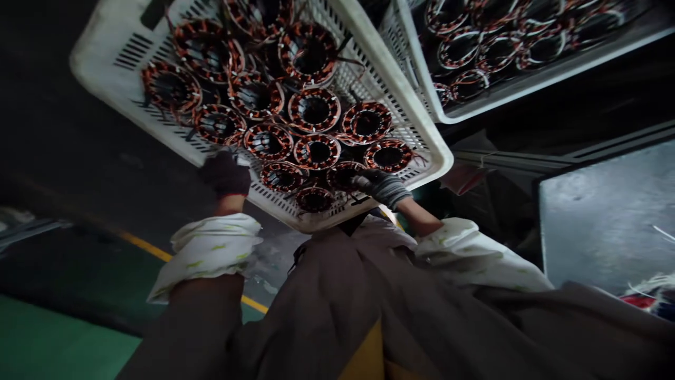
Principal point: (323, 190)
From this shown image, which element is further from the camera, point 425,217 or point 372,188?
point 372,188

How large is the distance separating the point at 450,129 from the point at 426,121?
2.283 feet

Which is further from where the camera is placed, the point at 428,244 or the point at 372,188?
the point at 372,188

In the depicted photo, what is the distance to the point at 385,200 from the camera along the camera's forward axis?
0.325 metres

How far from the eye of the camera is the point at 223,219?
0.264 metres

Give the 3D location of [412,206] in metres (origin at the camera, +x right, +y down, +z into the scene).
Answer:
(0.161, 0.039, 0.303)

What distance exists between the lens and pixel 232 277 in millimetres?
233

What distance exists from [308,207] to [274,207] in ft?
0.367

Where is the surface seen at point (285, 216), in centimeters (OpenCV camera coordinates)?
(-9.8, 9.2, 43.8)

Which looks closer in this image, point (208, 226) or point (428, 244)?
point (208, 226)

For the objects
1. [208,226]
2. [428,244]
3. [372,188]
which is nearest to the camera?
[208,226]

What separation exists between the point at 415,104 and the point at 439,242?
305 millimetres

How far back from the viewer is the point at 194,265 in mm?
210

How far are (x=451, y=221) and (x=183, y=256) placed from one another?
1.370 ft

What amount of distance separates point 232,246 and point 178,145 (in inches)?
11.84

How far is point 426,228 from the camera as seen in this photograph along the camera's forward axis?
29.3 cm

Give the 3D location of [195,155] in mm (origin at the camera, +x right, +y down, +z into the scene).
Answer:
(-275, -98, 358)

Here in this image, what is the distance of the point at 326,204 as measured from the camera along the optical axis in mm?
493

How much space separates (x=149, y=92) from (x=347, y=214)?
1.795 ft

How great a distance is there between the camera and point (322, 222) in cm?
44.9

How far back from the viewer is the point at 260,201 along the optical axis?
415mm

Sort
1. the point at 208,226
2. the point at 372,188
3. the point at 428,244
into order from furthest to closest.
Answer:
the point at 372,188 > the point at 428,244 > the point at 208,226

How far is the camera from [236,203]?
0.326 m
